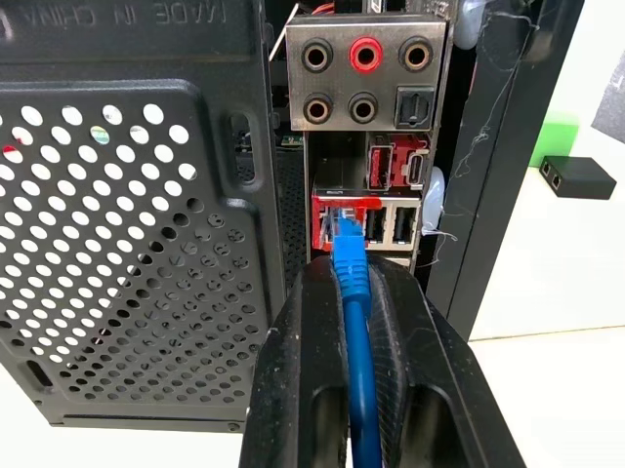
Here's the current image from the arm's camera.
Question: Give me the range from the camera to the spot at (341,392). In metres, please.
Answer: Somewhere near 0.057 m.

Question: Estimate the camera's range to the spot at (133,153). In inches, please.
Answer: Looks like 4.2 in.

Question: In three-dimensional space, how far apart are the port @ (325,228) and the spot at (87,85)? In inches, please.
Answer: Looks like 3.0 in.

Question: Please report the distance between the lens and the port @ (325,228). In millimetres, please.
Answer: I'd estimate 124 mm.

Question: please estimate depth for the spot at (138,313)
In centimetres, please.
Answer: It's roughly 14.3 cm from the lens.

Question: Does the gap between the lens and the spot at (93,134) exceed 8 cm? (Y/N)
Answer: Y

